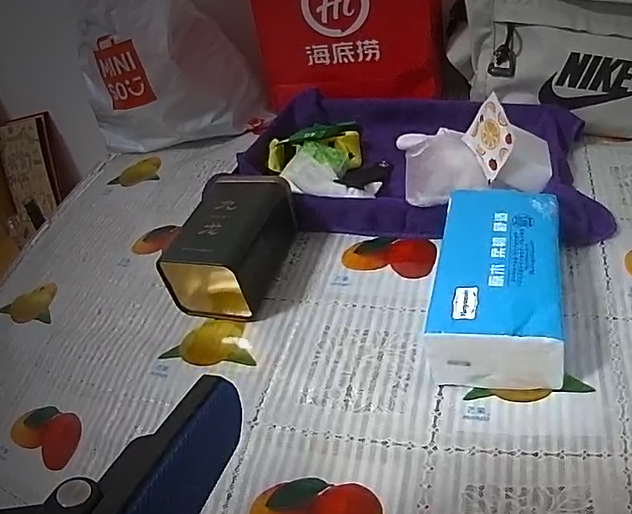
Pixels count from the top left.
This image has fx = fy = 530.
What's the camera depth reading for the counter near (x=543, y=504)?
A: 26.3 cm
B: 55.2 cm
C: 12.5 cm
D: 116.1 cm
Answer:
A
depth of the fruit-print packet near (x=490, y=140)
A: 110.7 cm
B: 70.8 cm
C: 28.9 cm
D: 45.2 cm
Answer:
D
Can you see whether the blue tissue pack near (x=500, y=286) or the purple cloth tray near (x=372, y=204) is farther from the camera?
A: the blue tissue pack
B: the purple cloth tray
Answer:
B
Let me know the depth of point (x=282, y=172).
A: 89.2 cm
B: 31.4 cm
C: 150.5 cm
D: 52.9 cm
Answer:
D
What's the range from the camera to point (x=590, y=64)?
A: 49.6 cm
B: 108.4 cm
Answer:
A
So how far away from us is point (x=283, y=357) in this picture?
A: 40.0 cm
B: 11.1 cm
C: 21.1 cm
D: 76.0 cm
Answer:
A
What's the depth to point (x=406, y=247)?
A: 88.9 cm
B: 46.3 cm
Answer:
B
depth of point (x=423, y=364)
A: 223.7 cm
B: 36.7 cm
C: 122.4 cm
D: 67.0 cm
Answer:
B
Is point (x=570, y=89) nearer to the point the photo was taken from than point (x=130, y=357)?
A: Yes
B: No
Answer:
B
